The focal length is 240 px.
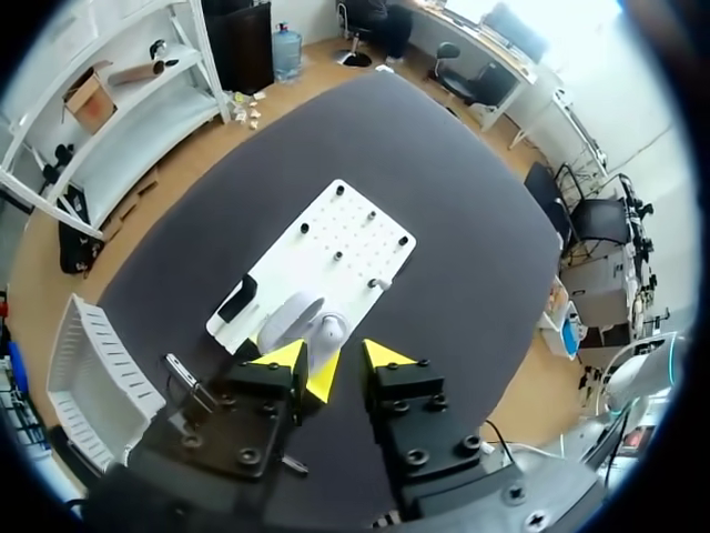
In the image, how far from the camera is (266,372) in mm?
77

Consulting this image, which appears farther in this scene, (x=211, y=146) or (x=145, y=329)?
(x=211, y=146)

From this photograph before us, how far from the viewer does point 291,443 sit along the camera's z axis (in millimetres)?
259

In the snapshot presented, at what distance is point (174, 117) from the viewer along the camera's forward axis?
0.996 meters

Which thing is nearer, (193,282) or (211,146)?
(193,282)

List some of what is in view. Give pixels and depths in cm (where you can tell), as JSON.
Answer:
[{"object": "box", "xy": [90, 368]}, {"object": "open case", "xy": [323, 331], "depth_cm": 12.9}]

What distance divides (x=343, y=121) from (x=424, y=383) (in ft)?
1.455

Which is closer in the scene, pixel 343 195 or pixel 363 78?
pixel 343 195

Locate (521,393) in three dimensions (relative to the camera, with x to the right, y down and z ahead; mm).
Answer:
(1231, 917, 1036)

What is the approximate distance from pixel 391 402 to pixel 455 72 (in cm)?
210.6

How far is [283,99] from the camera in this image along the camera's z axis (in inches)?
50.76

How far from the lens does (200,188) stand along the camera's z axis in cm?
32.5

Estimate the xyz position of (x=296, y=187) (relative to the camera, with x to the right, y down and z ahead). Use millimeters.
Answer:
(-68, -111, 347)

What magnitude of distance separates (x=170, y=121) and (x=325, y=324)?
64.27 inches

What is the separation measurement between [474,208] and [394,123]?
0.230 m

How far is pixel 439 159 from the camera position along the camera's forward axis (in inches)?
15.95

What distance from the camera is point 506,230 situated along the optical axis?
1.296 ft

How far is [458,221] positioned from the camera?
37.7 cm
